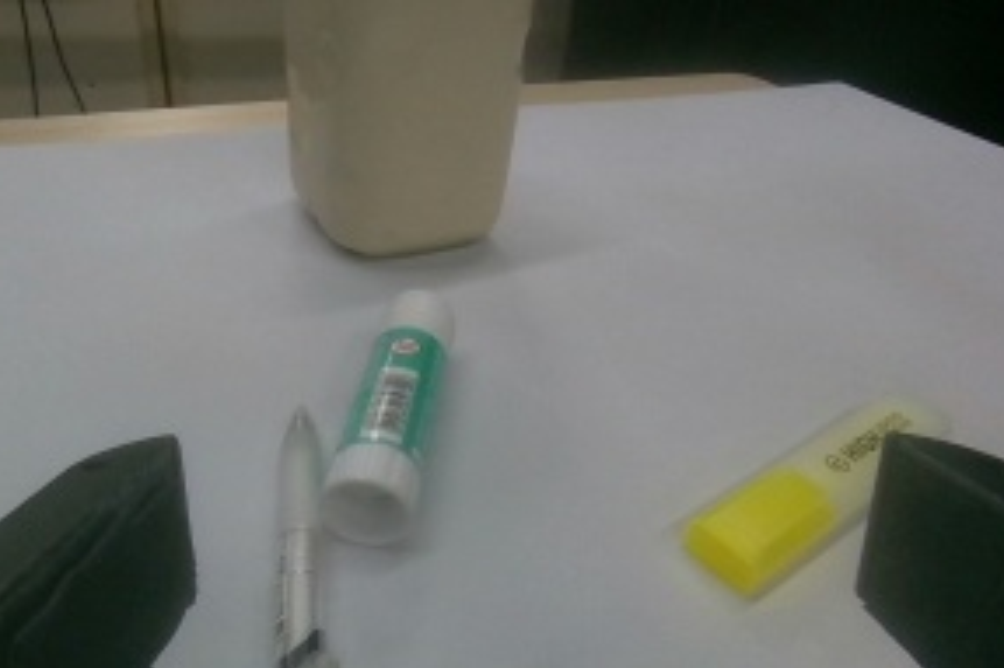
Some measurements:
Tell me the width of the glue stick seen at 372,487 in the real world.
Around 2.2 centimetres across.
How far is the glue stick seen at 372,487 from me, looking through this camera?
Roughly 19.6 centimetres.
